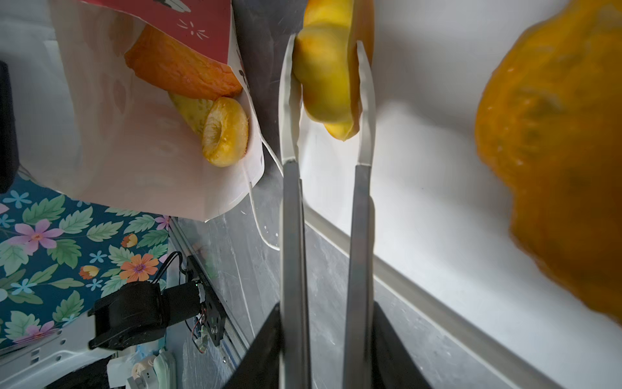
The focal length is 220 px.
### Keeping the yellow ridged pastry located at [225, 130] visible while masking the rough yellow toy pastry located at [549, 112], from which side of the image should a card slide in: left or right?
right

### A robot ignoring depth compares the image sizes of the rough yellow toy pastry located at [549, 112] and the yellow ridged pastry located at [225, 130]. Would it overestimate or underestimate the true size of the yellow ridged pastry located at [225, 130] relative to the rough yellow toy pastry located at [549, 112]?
underestimate

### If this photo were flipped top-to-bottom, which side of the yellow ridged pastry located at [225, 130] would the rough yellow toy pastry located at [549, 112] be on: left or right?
right

